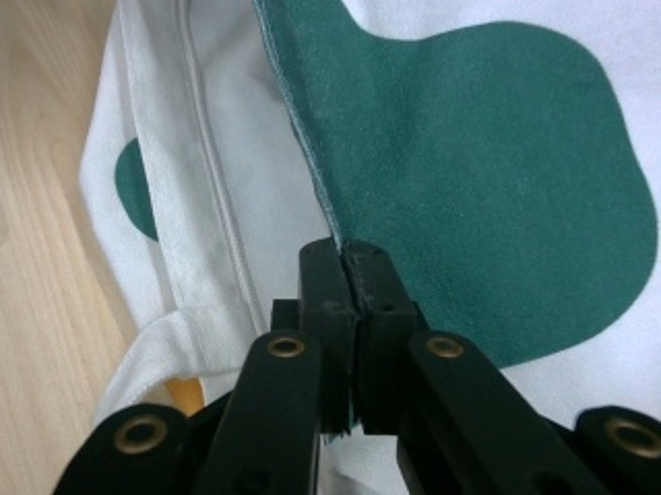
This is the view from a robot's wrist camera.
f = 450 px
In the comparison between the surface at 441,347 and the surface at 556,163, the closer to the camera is the surface at 441,347.
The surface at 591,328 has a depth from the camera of eighteen centimetres.
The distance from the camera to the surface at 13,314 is seventeen centimetres.
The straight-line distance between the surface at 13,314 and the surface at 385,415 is sixteen centimetres.
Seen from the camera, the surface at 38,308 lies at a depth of seventeen centimetres.
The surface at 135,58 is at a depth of seventeen centimetres.
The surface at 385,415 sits eight centimetres from the camera.
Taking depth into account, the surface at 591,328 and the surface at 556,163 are seven centimetres apart.
